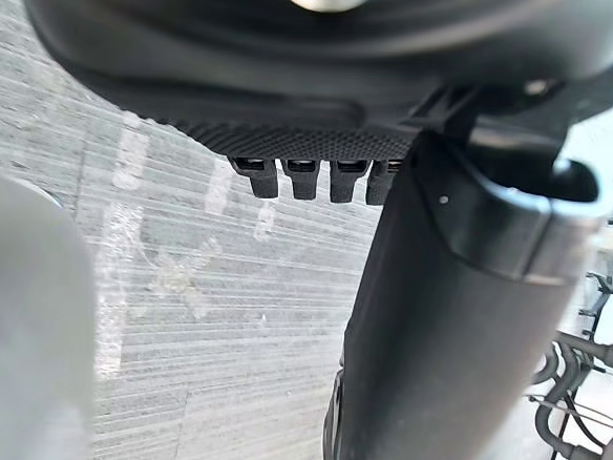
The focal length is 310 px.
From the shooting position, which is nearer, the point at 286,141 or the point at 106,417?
the point at 286,141

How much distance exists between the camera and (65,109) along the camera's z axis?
19.87 inches

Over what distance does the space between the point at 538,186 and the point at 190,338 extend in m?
0.732

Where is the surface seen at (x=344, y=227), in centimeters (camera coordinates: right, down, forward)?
(11.1, -0.8, 88.0)

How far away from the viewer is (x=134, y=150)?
56.3 centimetres

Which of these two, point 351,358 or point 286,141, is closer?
point 351,358

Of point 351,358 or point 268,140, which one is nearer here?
point 351,358

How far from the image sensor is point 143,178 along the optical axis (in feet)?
1.894

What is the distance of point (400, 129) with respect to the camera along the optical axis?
0.051 metres

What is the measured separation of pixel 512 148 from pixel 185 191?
0.640m

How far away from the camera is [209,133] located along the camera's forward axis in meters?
0.079

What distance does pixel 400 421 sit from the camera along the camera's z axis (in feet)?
0.167

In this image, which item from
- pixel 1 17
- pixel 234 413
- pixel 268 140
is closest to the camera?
pixel 268 140

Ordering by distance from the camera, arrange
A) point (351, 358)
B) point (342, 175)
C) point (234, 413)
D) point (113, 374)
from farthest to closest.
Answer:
point (234, 413), point (113, 374), point (342, 175), point (351, 358)

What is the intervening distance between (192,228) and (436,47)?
0.654 m

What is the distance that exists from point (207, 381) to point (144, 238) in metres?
0.357

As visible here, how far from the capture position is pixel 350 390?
0.058m

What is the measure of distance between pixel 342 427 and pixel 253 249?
67.8cm

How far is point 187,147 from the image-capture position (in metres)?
0.612

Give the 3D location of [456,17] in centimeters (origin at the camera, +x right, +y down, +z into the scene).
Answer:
(1.7, -2.4, 3.5)

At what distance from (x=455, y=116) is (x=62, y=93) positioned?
623 mm

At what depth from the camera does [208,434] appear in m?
0.732

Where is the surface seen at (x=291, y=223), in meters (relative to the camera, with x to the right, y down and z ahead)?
(-0.035, -0.017, 0.776)
